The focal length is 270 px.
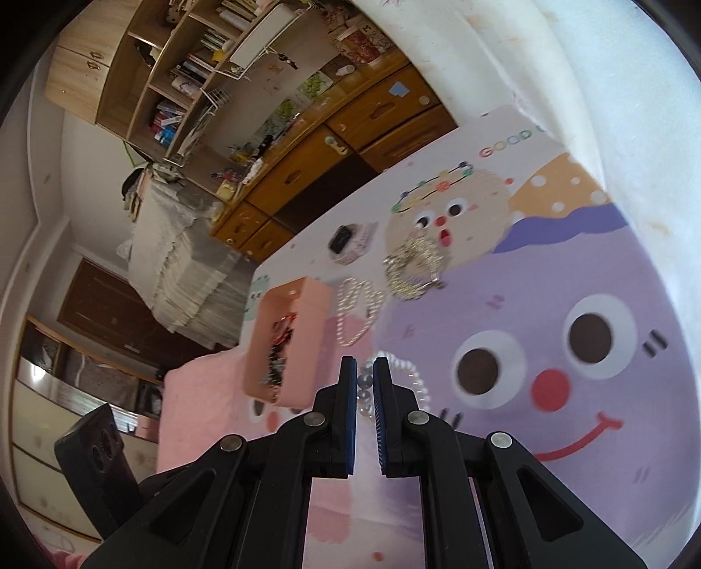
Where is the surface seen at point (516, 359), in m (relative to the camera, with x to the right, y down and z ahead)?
(0.125, 0.047, 0.192)

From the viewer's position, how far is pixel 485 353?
213mm

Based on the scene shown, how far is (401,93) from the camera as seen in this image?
0.62m

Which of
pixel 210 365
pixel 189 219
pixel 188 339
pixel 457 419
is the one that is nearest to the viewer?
pixel 457 419

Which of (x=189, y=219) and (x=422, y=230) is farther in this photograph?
(x=189, y=219)

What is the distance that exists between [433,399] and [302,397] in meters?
0.17

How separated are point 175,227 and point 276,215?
64.8 cm

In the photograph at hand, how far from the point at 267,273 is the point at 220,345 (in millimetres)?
2101

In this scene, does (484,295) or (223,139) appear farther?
(223,139)

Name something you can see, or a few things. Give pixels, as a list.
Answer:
- bracelet [408, 376]

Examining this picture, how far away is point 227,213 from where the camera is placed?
1.07 metres

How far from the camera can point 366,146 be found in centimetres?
80.2

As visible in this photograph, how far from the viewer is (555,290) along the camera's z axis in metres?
0.19

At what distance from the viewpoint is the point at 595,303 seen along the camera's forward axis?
0.16 m

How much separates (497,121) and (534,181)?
0.499 feet

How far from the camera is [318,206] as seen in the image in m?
1.06

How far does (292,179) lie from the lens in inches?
36.68

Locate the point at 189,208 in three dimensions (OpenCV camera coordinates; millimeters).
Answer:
(-950, -509, 1195)
